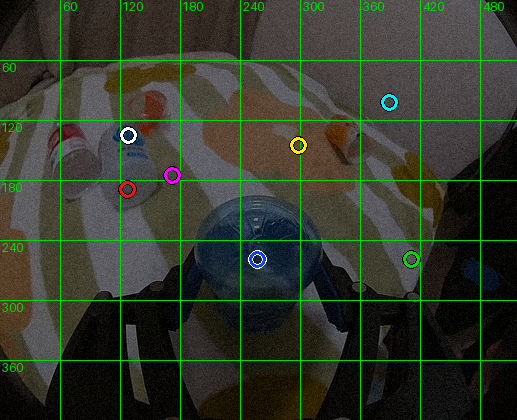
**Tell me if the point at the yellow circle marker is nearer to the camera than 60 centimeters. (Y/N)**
Y.

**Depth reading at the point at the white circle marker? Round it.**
Approx. 16 centimeters.

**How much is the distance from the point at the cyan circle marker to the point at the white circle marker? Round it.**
Approx. 70 centimeters.

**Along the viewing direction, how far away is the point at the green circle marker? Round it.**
Approx. 22 centimeters.

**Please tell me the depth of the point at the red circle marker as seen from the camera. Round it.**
Approx. 16 centimeters.

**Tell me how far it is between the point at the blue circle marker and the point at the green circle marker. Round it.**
Approx. 26 centimeters.

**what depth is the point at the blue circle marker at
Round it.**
Approx. 9 centimeters.

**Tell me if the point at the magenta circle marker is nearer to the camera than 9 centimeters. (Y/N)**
N.

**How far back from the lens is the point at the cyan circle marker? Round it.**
Approx. 49 centimeters.

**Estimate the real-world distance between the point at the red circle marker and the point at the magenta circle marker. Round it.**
Approx. 6 centimeters.

